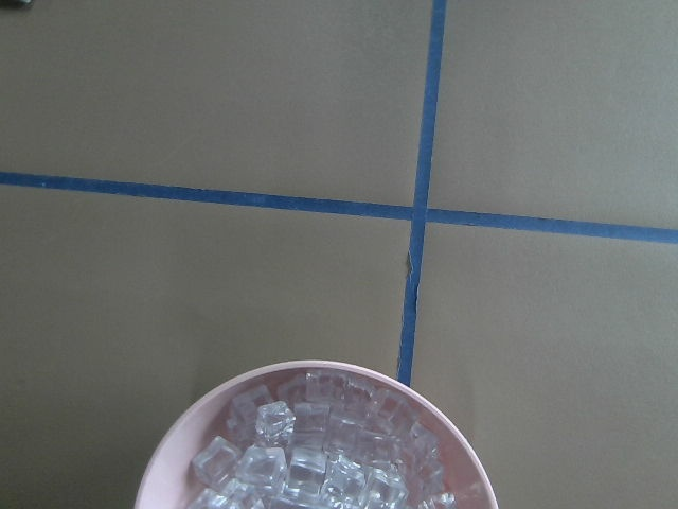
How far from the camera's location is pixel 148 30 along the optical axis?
1.253ft

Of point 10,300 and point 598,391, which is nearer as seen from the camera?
point 598,391

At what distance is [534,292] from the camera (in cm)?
35.8

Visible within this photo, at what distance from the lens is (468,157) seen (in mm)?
364

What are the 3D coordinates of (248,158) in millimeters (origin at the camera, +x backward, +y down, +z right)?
(-373, -72, -70)

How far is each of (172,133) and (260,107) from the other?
7.1 centimetres

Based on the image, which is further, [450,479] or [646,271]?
[646,271]

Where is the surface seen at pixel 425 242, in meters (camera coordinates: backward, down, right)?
(-0.363, -0.008, 0.063)

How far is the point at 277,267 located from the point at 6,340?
0.218 m

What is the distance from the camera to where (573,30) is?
0.363m

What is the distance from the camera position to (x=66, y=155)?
38.1 centimetres

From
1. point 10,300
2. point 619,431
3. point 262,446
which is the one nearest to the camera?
point 262,446

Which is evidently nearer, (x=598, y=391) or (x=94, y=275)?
(x=598, y=391)

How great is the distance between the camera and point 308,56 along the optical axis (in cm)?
37.4

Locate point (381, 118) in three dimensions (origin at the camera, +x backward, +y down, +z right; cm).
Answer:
(-36.9, -10.1, 3.1)

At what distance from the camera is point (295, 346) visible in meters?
0.365

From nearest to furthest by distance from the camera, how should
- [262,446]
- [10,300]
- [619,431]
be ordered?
[262,446] → [619,431] → [10,300]

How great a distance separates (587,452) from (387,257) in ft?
0.657

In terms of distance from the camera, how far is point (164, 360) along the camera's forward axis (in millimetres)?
371

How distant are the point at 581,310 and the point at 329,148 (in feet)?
0.718

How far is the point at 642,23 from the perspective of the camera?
36.1 cm

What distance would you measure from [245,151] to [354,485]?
0.245 m

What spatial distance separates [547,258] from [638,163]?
9.6cm
